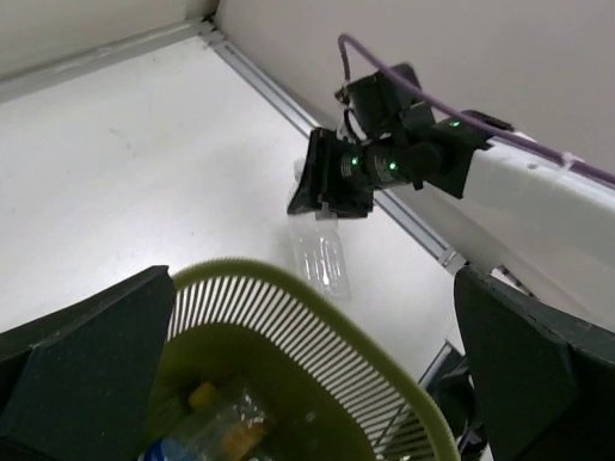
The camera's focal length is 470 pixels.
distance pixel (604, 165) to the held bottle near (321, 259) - 42.3 cm
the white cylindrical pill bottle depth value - No white cylindrical pill bottle visible
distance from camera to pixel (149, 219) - 65.9 cm
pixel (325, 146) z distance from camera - 55.4 cm
